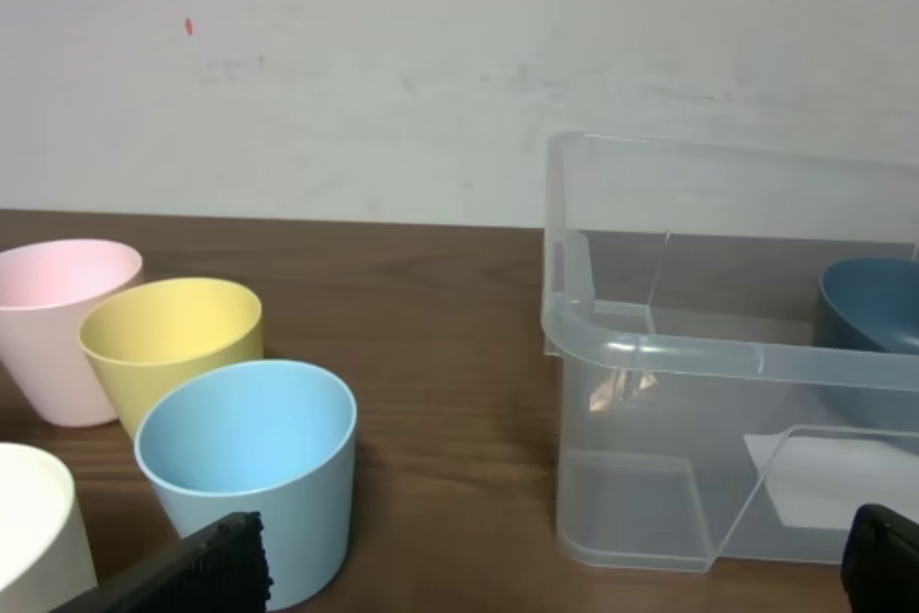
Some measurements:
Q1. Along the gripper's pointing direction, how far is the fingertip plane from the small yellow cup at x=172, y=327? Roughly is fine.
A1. around 21 centimeters

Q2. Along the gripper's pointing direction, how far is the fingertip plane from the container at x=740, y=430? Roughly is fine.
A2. around 11 centimeters

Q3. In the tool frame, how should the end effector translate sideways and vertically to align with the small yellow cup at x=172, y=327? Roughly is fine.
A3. left: 19 centimeters, down: 7 centimeters

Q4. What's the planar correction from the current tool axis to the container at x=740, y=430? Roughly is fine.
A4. right: 7 centimeters, down: 6 centimeters

